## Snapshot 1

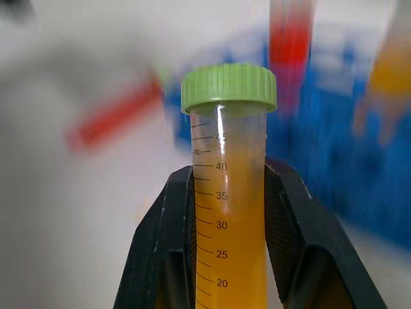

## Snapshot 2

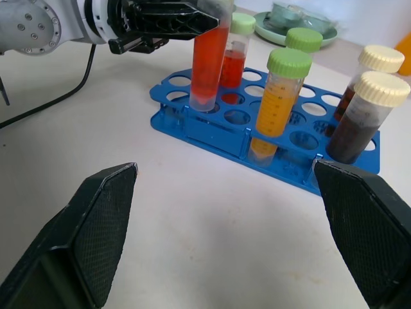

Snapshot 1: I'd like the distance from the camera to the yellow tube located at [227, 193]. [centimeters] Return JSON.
{"estimate_cm": 8.2}
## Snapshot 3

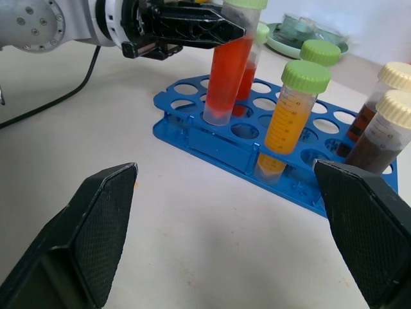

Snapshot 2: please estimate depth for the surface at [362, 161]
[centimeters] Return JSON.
{"estimate_cm": 22.8}
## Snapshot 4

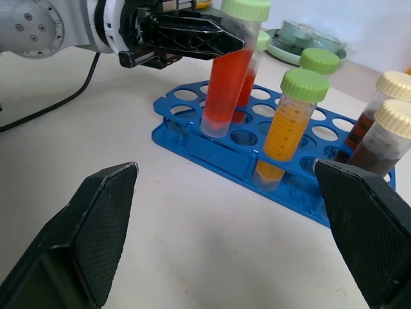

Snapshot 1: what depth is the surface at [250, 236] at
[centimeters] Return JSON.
{"estimate_cm": 8.4}
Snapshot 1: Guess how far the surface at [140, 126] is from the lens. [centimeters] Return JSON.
{"estimate_cm": 25.4}
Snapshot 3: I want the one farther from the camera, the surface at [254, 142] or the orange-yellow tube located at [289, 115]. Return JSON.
{"estimate": "surface at [254, 142]"}
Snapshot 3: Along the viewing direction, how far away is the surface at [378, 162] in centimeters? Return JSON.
{"estimate_cm": 18.5}
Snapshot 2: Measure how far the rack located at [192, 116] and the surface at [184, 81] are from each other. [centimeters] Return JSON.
{"estimate_cm": 7.9}
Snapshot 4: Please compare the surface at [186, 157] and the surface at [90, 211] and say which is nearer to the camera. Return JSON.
{"estimate": "surface at [90, 211]"}
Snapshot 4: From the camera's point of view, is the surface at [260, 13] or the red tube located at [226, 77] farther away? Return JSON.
{"estimate": "red tube located at [226, 77]"}
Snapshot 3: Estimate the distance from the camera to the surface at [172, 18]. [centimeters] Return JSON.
{"estimate_cm": 18.8}
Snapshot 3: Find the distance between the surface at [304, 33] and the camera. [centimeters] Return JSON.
{"estimate_cm": 49.1}
